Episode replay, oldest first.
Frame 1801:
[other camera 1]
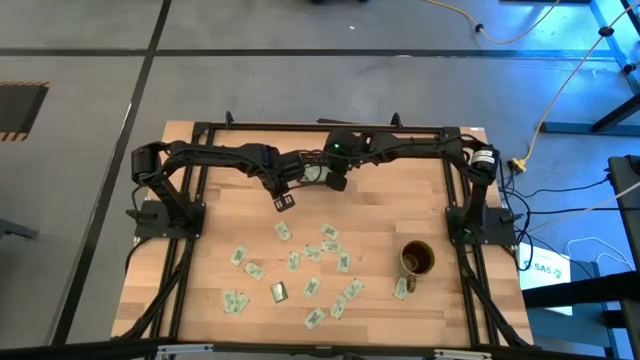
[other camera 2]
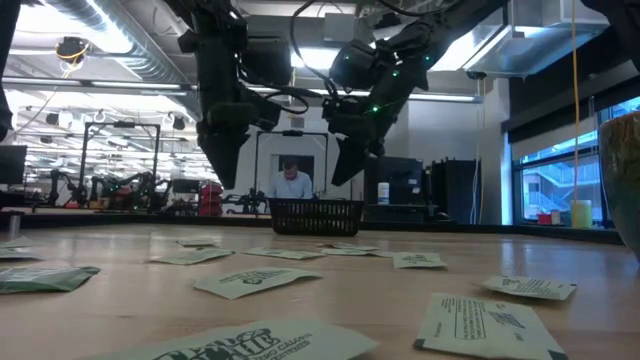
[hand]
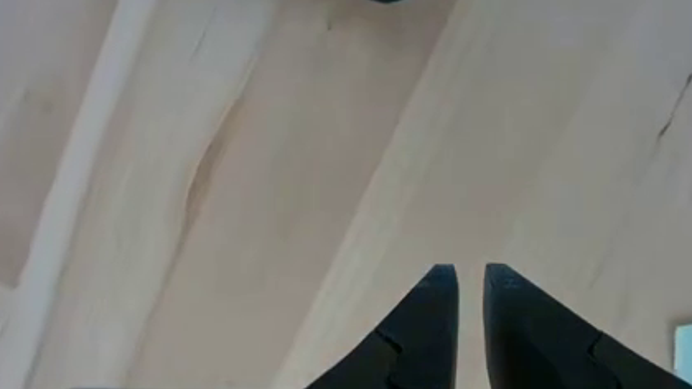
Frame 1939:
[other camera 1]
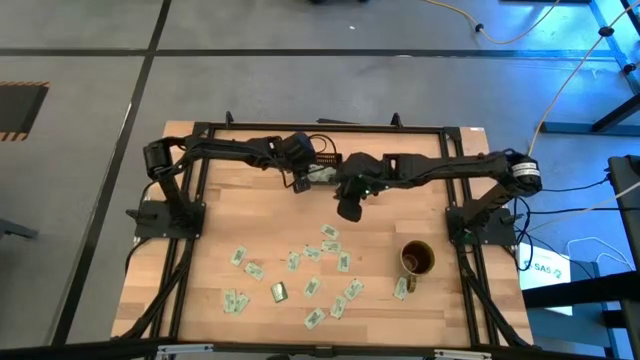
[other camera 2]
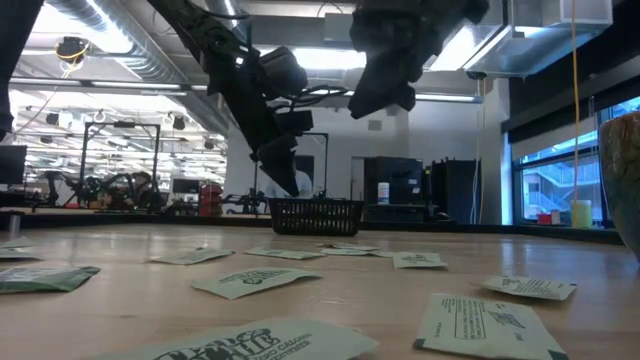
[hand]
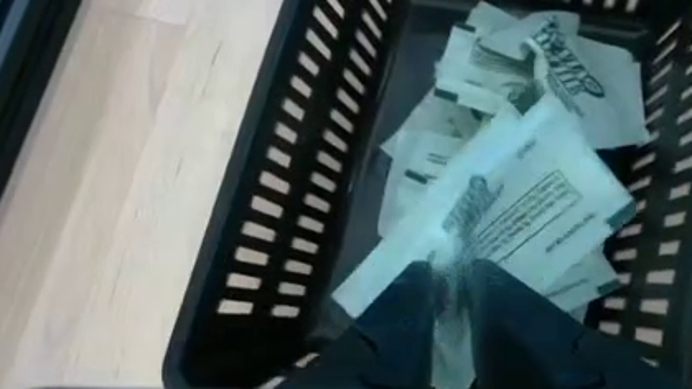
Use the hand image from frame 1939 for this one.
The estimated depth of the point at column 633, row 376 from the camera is 0.059 m.
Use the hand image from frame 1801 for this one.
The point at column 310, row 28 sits 0.165 m from the camera.
